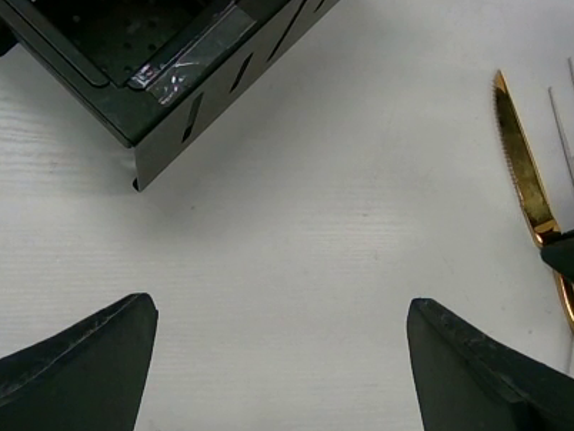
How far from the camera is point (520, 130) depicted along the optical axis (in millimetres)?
365

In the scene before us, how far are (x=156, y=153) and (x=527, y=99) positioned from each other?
10.21 inches

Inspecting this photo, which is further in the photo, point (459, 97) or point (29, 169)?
point (459, 97)

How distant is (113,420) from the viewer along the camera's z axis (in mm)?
118

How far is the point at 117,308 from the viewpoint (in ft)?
0.427

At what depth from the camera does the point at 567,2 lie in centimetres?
38.6

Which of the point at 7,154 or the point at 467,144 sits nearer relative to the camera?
the point at 7,154

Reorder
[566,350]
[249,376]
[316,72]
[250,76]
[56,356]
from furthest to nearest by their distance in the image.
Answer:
[566,350], [316,72], [249,376], [250,76], [56,356]

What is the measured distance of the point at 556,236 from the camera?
0.359 metres

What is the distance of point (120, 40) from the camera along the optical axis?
0.291 metres

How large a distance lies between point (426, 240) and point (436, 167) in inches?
1.83

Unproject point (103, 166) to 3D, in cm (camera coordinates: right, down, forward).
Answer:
(-9.9, -2.6, 30.4)

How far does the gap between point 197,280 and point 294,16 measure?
14.9 centimetres

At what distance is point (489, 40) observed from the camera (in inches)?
14.50

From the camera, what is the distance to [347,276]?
330 mm

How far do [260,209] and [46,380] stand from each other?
0.237 metres

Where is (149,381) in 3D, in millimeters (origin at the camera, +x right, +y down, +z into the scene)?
(-74, 90, 298)

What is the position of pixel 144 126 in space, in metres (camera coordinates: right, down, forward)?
(-0.046, -0.029, 0.183)

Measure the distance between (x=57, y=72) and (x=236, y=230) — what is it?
6.06 inches

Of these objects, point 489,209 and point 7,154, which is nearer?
point 7,154

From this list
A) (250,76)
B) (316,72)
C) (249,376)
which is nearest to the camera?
(250,76)

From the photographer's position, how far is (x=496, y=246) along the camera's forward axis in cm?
35.5

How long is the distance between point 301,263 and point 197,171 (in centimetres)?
7.9
